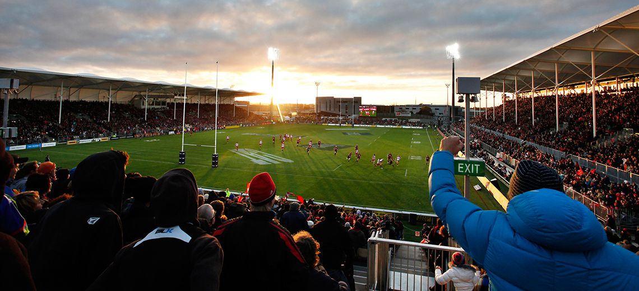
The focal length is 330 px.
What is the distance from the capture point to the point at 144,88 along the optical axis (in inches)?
2516

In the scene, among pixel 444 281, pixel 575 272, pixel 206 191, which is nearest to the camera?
pixel 575 272

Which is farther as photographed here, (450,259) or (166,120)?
(166,120)

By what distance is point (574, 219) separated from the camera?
156 centimetres

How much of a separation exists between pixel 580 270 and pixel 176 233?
2.29 meters

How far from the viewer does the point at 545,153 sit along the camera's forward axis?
27.6 m

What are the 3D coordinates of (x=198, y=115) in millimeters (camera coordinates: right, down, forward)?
(-28038, -6961, 77000)

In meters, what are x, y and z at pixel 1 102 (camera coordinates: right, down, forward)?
(-45.46, -6.21, 47.41)

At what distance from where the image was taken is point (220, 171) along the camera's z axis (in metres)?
27.1

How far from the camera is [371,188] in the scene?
897 inches

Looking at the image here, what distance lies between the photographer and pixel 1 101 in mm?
47781

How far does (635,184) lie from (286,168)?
72.5ft

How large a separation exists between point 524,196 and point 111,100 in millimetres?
76790

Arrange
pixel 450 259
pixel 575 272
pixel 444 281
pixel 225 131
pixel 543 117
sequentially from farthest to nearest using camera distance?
pixel 225 131 > pixel 543 117 > pixel 450 259 > pixel 444 281 > pixel 575 272

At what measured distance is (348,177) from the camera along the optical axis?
25.8 meters

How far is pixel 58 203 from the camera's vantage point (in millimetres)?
2738

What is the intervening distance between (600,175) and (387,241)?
2123 centimetres

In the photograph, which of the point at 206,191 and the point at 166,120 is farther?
the point at 166,120

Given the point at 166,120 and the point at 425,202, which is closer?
the point at 425,202

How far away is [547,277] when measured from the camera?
1.62m

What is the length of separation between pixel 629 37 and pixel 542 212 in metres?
30.1

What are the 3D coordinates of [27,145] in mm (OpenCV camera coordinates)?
(-32604, 31, 37000)

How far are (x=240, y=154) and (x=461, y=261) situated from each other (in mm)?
32487
